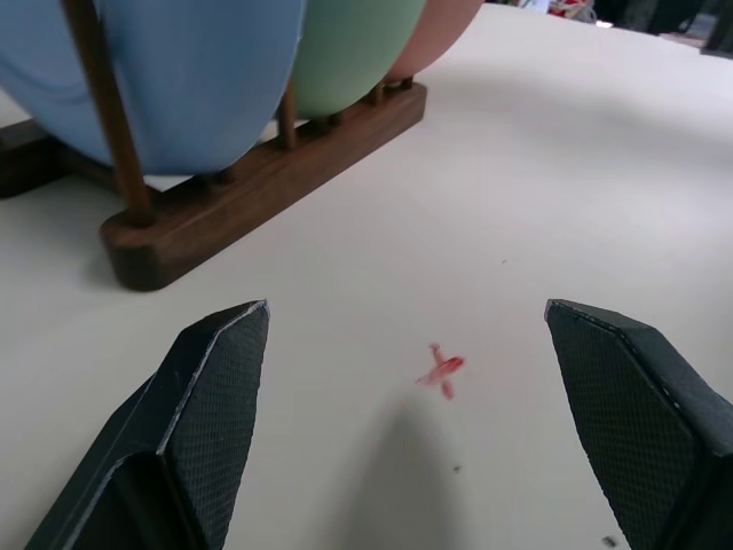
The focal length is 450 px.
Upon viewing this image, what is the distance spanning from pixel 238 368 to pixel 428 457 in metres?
0.06

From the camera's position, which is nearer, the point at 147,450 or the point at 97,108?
the point at 147,450

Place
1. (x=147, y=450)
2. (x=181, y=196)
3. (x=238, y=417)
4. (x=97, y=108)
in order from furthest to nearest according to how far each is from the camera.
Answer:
(x=181, y=196)
(x=97, y=108)
(x=238, y=417)
(x=147, y=450)

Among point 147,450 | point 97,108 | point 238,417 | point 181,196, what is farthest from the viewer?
point 181,196

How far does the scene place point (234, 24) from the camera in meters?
0.12

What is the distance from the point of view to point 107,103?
0.13 m

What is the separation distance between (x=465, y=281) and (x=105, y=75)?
0.13m

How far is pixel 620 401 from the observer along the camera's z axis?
7.4cm

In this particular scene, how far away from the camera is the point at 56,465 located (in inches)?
4.18

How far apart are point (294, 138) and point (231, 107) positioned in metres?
0.07

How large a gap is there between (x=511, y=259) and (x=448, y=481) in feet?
0.33

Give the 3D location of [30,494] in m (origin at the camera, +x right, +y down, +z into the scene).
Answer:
(-0.075, 0.049, 0.101)

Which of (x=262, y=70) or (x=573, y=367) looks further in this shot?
(x=262, y=70)

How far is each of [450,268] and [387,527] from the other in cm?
10.0

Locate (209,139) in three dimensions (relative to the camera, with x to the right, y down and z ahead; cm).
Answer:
(-5.1, -4.6, 14.8)

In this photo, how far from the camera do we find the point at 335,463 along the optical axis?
0.370 ft

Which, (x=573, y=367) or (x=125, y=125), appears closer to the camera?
(x=573, y=367)

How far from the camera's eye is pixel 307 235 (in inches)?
7.41

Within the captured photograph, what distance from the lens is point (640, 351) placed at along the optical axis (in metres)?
0.07

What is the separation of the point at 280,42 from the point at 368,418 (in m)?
0.11

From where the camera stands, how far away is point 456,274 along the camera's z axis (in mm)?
175

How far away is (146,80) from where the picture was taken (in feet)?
0.42

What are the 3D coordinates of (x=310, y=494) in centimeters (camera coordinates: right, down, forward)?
(-1.3, 5.1, 10.5)
